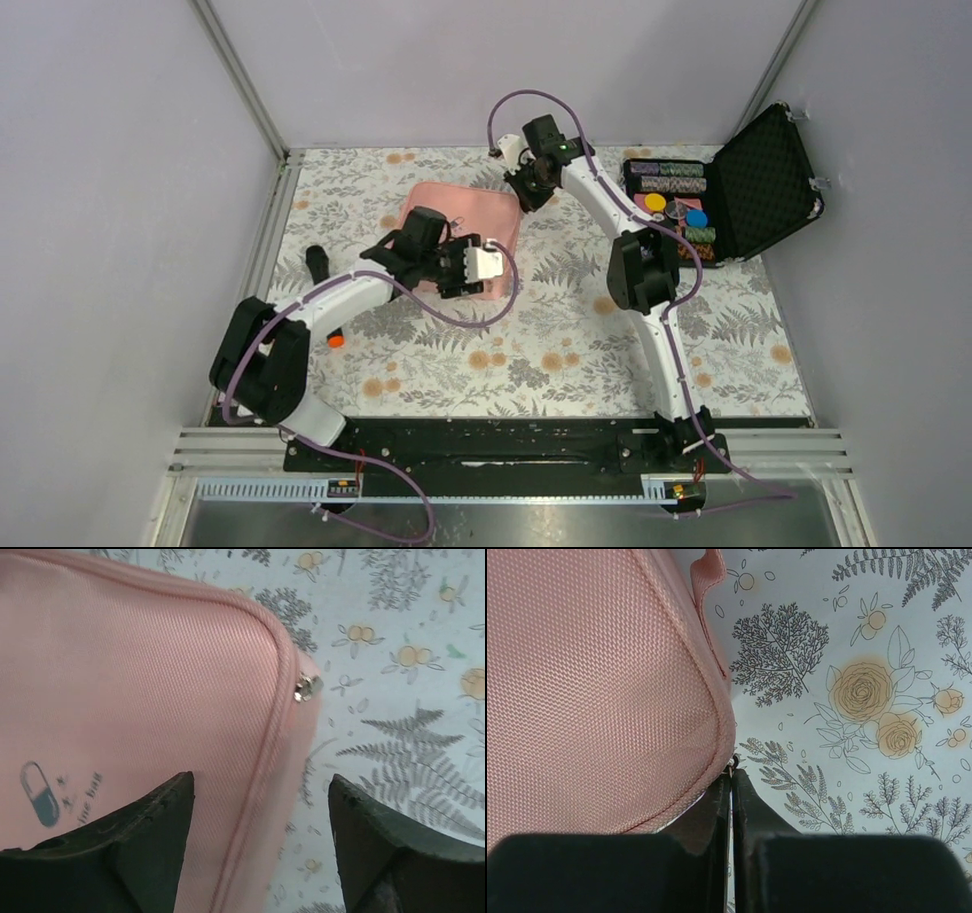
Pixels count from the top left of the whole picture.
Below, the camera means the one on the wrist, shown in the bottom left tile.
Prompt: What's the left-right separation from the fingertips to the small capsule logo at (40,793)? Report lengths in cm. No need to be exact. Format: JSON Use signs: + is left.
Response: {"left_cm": 12}

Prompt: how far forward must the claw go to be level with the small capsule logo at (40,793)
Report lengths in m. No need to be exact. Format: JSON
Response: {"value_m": 0.02}

